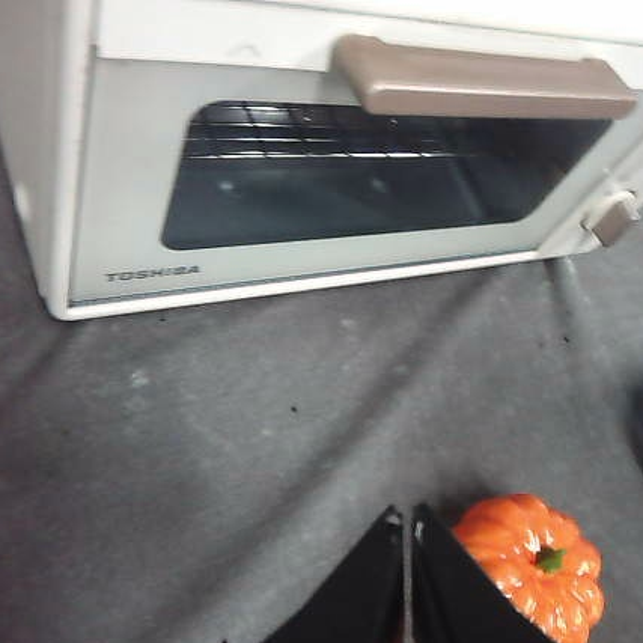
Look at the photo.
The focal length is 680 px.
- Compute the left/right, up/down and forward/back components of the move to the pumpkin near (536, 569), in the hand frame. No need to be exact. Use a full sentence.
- Using the gripper's own axes, the move from the fingertips to the pumpkin near (536, 569) is 63 millimetres to the right, 143 millimetres down and 166 millimetres forward.
